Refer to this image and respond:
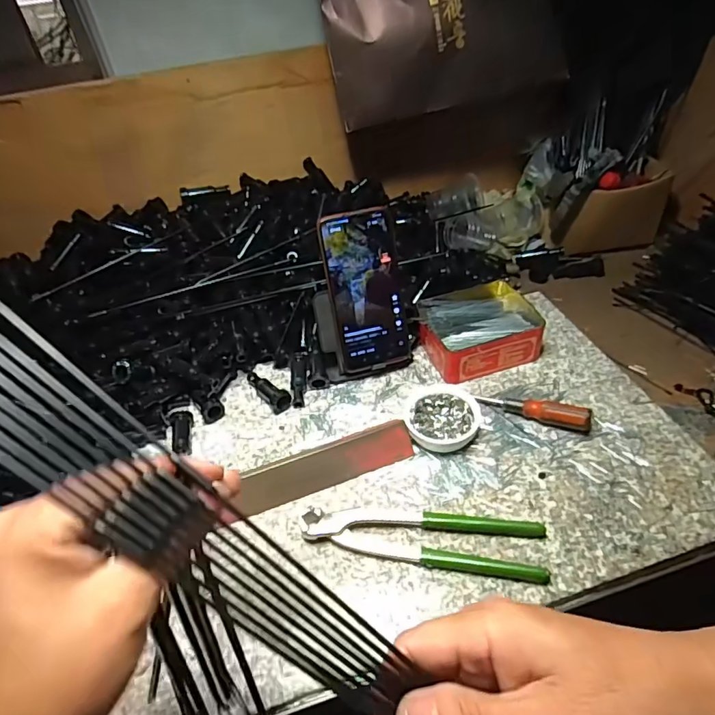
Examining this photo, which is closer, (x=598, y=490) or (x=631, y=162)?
(x=598, y=490)

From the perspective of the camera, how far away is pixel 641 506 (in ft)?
1.400

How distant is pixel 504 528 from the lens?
416 millimetres

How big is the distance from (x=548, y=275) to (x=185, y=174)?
0.539 m

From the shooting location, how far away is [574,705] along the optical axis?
17.4 centimetres

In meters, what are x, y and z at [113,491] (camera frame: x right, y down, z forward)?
(-0.092, 0.050, 0.187)

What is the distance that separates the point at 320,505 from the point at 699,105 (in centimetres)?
78.1

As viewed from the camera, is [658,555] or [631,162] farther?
[631,162]

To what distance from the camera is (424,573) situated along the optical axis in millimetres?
399

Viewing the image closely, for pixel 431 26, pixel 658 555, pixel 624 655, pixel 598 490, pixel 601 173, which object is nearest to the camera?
pixel 624 655

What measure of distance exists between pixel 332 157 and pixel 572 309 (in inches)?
16.01

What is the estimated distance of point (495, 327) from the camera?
573 millimetres

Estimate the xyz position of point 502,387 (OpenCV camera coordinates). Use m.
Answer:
(0.158, 0.033, 0.544)

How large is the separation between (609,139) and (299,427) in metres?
0.581

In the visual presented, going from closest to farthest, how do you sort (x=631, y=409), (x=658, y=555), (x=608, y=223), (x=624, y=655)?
(x=624, y=655)
(x=658, y=555)
(x=631, y=409)
(x=608, y=223)

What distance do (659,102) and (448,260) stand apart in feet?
1.391

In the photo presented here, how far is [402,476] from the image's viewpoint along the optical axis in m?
0.471

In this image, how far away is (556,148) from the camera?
702 mm

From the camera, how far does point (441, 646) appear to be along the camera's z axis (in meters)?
0.200

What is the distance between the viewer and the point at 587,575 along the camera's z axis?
0.388 m

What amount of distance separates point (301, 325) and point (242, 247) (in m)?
0.134

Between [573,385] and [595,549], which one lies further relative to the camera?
[573,385]

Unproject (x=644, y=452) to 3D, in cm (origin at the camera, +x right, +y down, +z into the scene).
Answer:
(27.0, 9.0, 46.7)
